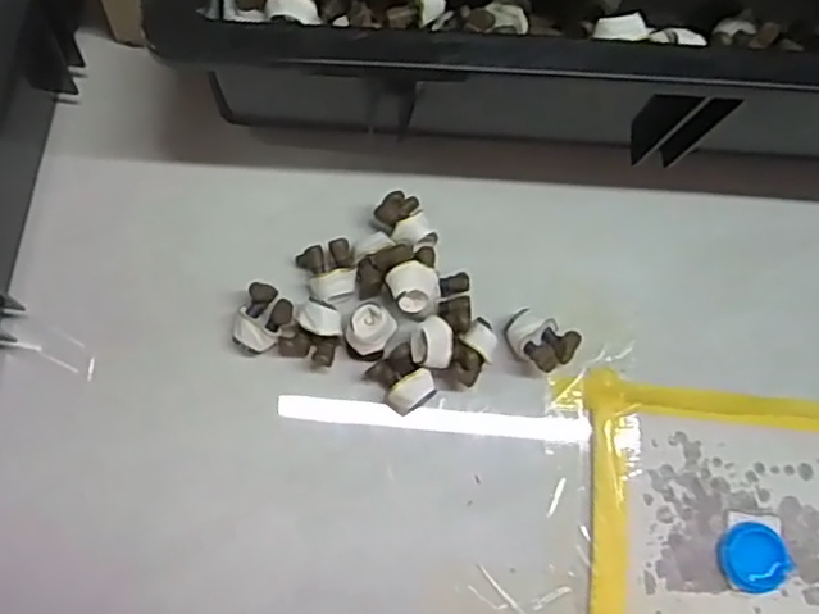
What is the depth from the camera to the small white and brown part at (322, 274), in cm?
36.2
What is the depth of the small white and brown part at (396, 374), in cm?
35.1
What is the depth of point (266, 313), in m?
0.349
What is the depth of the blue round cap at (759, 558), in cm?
34.4
